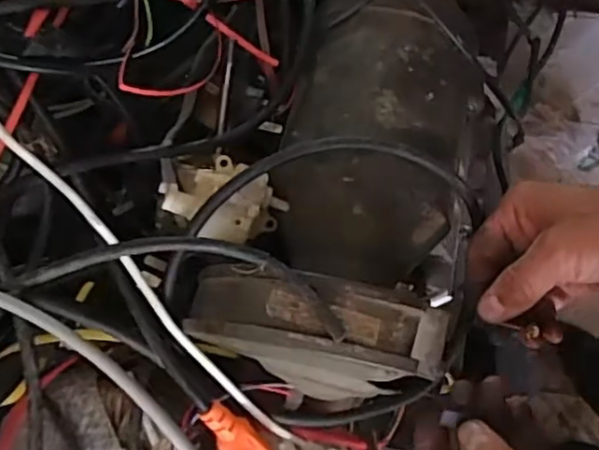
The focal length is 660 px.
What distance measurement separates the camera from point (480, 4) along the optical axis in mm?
567

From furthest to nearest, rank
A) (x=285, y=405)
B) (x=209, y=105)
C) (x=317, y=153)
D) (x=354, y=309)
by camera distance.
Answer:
1. (x=209, y=105)
2. (x=285, y=405)
3. (x=317, y=153)
4. (x=354, y=309)

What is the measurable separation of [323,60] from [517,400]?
9.58 inches

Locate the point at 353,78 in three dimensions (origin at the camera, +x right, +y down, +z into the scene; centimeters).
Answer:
(3.6, -9.6, 41.9)

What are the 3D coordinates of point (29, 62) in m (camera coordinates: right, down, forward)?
(-0.147, -0.092, 0.372)

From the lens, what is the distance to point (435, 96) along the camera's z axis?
419 mm

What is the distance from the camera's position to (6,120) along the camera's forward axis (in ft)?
1.286

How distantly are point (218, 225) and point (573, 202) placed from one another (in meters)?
0.210

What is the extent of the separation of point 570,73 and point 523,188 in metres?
1.326

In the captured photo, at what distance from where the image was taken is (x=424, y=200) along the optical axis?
1.323 ft

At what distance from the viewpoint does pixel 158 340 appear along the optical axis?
1.338 ft

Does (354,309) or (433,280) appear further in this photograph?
(433,280)

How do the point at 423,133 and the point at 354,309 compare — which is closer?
the point at 354,309

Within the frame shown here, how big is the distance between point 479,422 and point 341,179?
15.5 centimetres

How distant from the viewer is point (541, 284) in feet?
1.212

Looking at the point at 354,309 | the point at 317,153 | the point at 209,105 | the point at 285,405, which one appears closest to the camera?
the point at 354,309

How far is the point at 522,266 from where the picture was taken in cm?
37.6

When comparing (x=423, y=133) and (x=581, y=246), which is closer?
(x=581, y=246)

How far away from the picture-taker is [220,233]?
0.405 metres

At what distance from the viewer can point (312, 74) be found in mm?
440

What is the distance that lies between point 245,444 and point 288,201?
0.147 m

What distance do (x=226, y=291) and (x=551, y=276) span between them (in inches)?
7.17

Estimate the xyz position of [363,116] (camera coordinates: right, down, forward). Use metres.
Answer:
(0.041, -0.069, 0.407)
